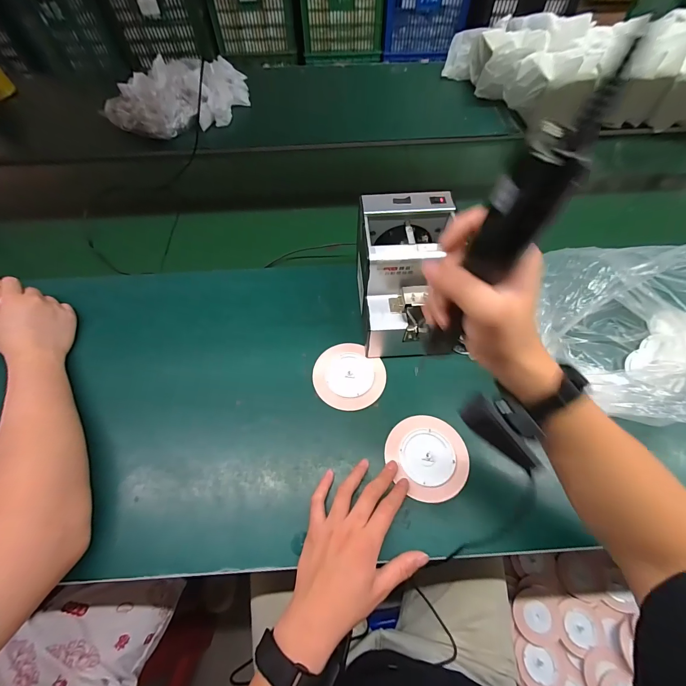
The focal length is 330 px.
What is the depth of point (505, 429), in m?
0.258
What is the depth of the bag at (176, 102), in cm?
83.3
